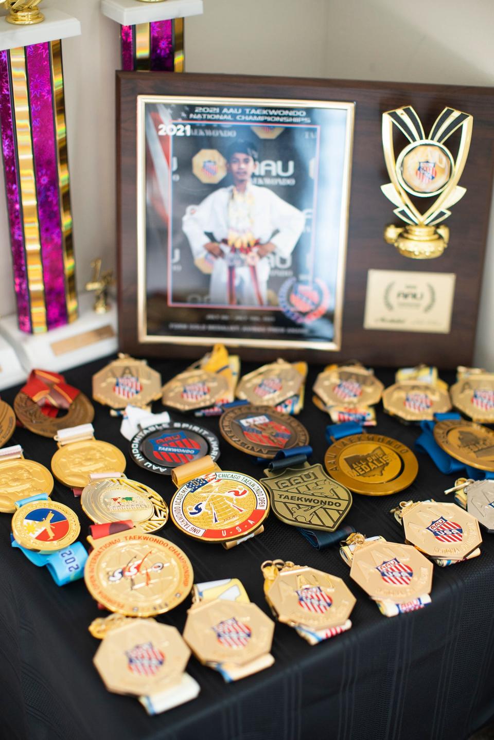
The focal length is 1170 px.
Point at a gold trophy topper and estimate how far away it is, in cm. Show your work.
Pixel: (423, 178)
Edges: (416, 258), (444, 109)
Apparent size = √((444 − 416)² + (258 − 109)²) = 152 px
True size ≈ 12.7 cm
Distance from the camera = focal length × true size ÷ apparent size = 1170 × 12.7 ÷ 152 = 97.8 cm
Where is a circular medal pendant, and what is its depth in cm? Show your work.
Pixel: (138, 573)
Edges: (84, 567), (192, 581)
Apparent size = √((192 − 84)² + (581 − 567)²) = 109 px
True size ≈ 7.8 cm
Distance from the camera = focal length × true size ÷ apparent size = 1170 × 7.8 ÷ 109 = 83.7 cm
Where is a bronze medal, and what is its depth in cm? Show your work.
Pixel: (261, 430)
Edges: (219, 423), (308, 438)
Apparent size = √((308 − 219)² + (438 − 423)²) = 90 px
True size ≈ 7.5 cm
Distance from the camera = focal length × true size ÷ apparent size = 1170 × 7.5 ÷ 90 = 97.5 cm
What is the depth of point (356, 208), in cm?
103.3
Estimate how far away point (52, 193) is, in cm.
102.5
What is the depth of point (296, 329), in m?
1.08
